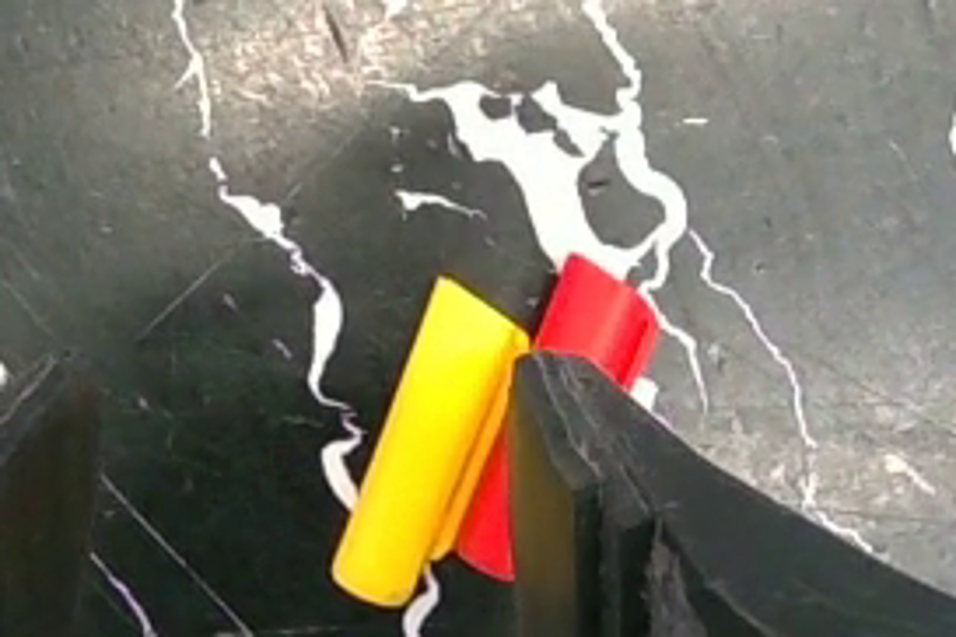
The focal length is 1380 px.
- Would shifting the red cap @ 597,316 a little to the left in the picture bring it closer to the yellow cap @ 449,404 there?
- Yes.
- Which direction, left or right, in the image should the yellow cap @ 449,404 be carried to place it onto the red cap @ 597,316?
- Right.
